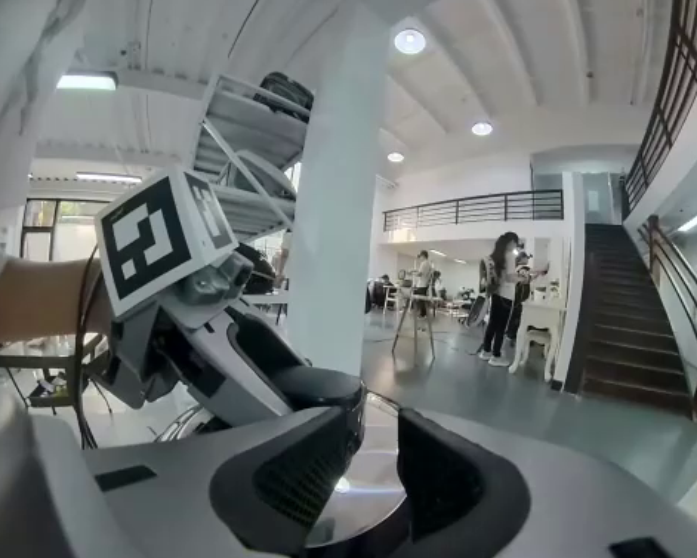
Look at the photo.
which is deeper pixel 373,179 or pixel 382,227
Pixel 382,227
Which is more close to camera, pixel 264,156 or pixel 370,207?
Pixel 370,207
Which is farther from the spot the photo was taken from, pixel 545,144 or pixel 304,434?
Pixel 545,144
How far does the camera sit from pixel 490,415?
4.1 feet
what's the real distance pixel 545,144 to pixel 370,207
23.2 feet
